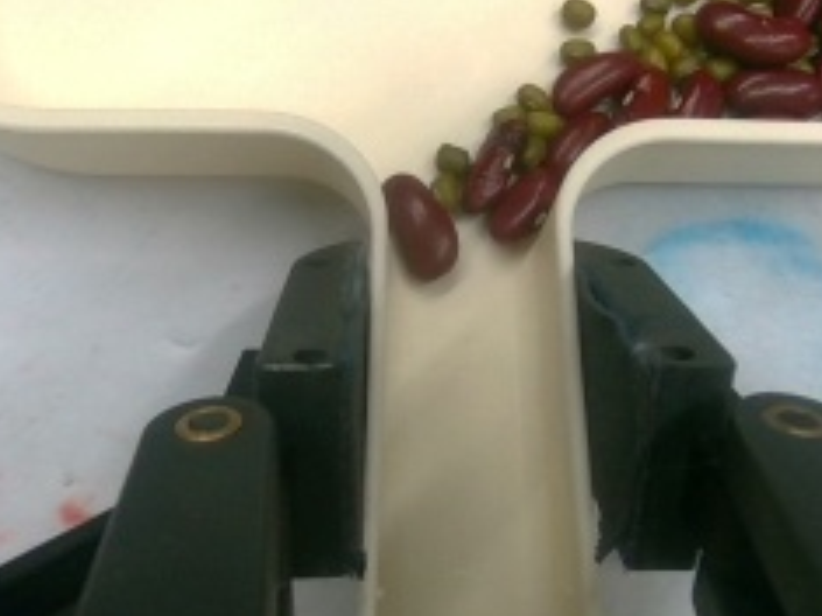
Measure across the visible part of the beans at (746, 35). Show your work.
Real span ≈ 1.5 cm
Opposite edges: (697, 22), (805, 51)
Span in pixels = √((805 - 697)² + (51 - 22)²) = 112 px
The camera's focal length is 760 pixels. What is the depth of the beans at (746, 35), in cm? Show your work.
Distance from the camera = focal length · real span / span in pixels = 760 · 1.5 / 112 = 10.2 cm
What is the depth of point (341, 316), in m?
0.079
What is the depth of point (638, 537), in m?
0.075
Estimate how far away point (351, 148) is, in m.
0.091
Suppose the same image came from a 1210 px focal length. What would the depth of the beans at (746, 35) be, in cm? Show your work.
Distance from the camera = focal length · real span / span in pixels = 1210 · 1.5 / 112 = 16.2 cm
